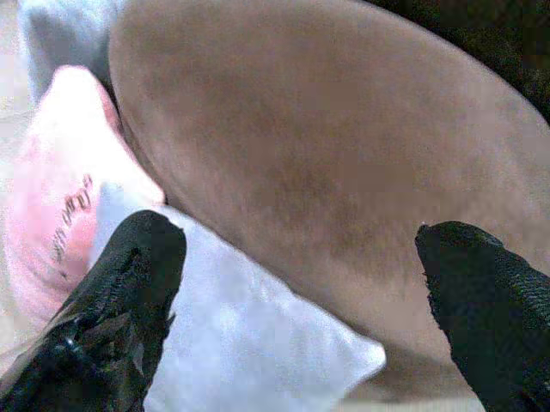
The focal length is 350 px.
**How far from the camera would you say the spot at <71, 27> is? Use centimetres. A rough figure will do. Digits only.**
47

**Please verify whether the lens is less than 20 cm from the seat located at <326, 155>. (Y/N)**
N.

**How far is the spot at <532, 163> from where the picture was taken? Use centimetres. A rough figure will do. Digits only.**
37

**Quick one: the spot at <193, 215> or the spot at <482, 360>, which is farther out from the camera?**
spot at <193, 215>

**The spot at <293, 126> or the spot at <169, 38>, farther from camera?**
spot at <169, 38>

